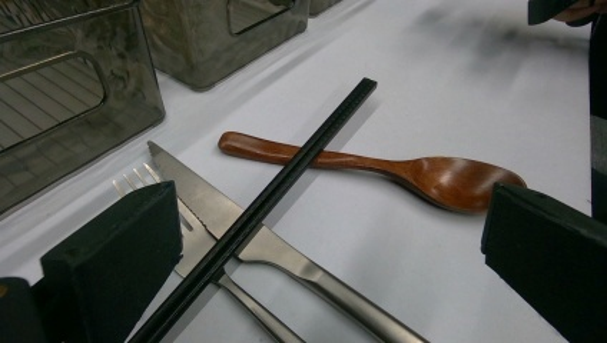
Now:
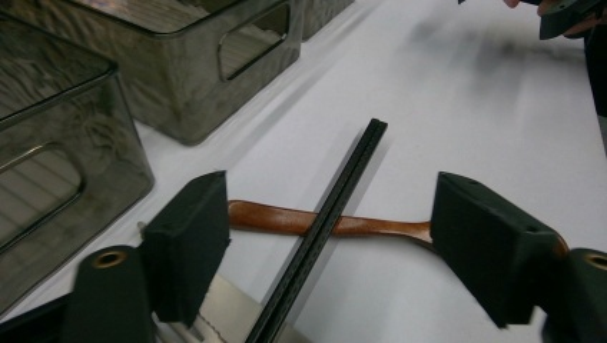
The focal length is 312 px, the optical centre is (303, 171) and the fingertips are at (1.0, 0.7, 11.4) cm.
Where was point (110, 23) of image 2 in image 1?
out of view
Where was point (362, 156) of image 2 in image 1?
[349, 107]
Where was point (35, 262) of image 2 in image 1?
[61, 161]
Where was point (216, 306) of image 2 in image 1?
[206, 206]
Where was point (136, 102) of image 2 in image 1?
[156, 49]
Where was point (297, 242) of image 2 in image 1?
[281, 169]
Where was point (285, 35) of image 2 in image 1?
[292, 4]
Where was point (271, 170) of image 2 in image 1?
[267, 115]
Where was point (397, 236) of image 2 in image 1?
[372, 171]
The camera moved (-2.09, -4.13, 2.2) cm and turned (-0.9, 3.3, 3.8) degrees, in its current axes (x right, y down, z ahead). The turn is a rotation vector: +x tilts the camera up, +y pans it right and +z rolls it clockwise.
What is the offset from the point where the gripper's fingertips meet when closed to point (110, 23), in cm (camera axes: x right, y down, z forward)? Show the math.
Match in image 1: out of view, so can't triangulate
Depth by eye ≈ 15.7 cm
Right of the camera ≈ -9.8 cm
Down from the camera ≈ -7.6 cm
Offset = (right, down, depth) - fingertips = (-9.8, -7.6, 15.7) - (1.0, 0.7, 11.4) = (-10.8, -8.3, 4.3) cm
Between the fingers? no
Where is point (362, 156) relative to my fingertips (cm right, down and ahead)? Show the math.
Match in image 1: (349, 107)
Lens distortion: small
Corrected for the turn = (349, 107) rotated by (0.9, -3.3, -3.8) degrees = (326, 100)
Disparity in y = 100 - 156 = -56 px
Pixels from centre = 100 - 171 = -71 px
Depth = (focal length × move down - pixels from centre × move ahead) / disparity = (312 × (-4.13) - (-71) × 2.2) / (-56) = (-1288.56 - (-156.2)) / (-56) = -1132.36 / (-56) = 20.2 cm
Right of the camera = (x - centre x) × depth / focal length = (362 - 303) × 20.2 / 312 = 3.8 cm
Down from the camera = (y - centre y) × depth / focal length = (156 - 171) × 20.2 / 312 = -1.0 cm
Offset = (right, down, depth) - fingertips = (3.8, -1.0, 20.2) - (1.0, 0.7, 11.4) = (2.8, -1.7, 8.8) cm
Between the fingers? no
